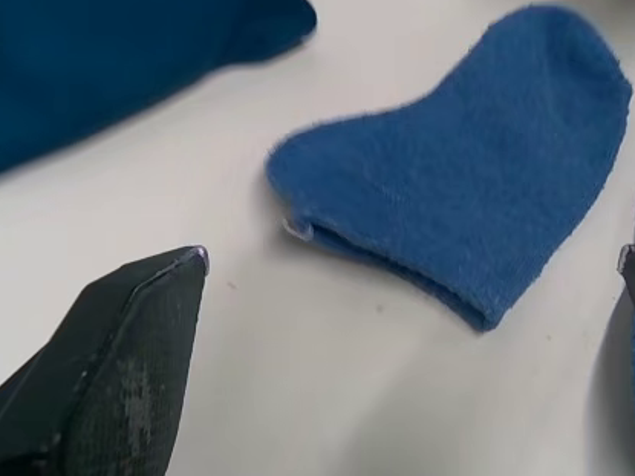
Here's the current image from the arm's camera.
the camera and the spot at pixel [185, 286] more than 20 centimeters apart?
No.
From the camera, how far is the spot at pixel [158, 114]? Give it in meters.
It's about 0.204 meters away.
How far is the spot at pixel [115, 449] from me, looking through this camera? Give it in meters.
Roughly 0.069 meters from the viewpoint.
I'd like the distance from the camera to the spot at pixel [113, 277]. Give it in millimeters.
The depth is 83 millimeters.
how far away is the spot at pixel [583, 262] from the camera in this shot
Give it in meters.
Approximately 0.202 meters.
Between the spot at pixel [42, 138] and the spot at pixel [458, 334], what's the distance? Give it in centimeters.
The distance is about 13.6 centimeters.
